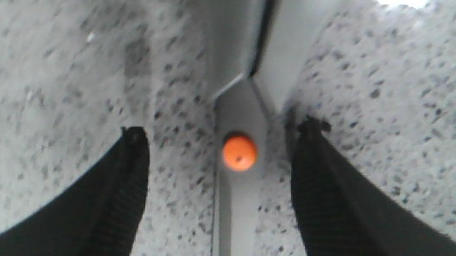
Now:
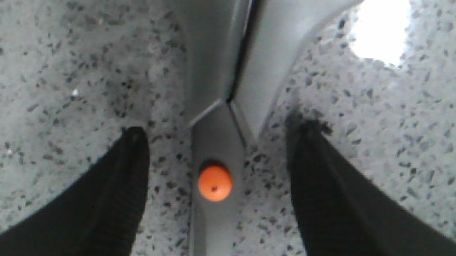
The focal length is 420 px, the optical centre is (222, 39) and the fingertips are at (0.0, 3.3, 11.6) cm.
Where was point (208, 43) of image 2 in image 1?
[228, 17]
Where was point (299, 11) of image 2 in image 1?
out of view
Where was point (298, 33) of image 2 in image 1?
[321, 9]
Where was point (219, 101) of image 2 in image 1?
[242, 76]
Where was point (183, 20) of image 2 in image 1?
out of view
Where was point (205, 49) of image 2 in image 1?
[224, 26]
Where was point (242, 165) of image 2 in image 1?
[265, 137]
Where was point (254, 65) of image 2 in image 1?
[276, 40]
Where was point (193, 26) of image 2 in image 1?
[210, 1]
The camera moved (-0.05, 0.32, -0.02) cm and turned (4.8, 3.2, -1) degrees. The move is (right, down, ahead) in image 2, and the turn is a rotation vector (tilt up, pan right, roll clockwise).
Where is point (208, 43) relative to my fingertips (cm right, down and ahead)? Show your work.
Match in image 1: (228, 17)
Lens distortion: small
Corrected for the turn = (228, 17) rotated by (-4.8, -3.2, 1) degrees = (205, 52)
Parallax in y = 52 - 43 = 9 px, too small to triangulate
Estimated depth ≈ 11.9 cm
Right of the camera = (x - centre x) · depth / focal length = (208 - 222) · 11.9 / 420 = -0.4 cm
Down from the camera = (y - centre y) · depth / focal length = (43 - 39) · 11.9 / 420 = 0.1 cm
From the fingertips = (right, down, depth) - fingertips = (-0.4, 0.1, 11.9) - (0.0, 3.3, 11.6) = (-0.4, -3.2, 0.3) cm
If I closed now, would that point be between the fingertips? no
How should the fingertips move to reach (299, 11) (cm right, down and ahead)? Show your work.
Match in image 1: out of view, so can't triangulate
Estimated depth ≈ 11.5 cm
Right of the camera = (x - centre x) · depth / focal length = (299 - 222) · 11.5 / 420 = 2.1 cm
Down from the camera = (y - centre y) · depth / focal length = (11 - 39) · 11.5 / 420 = -0.8 cm
From the fingertips = (right, down, depth) - fingertips = (2.1, -0.8, 11.5) - (0.0, 3.3, 11.6) = (2.1, -4.1, -0.1) cm
If I closed now, would that point be between the fingertips? no
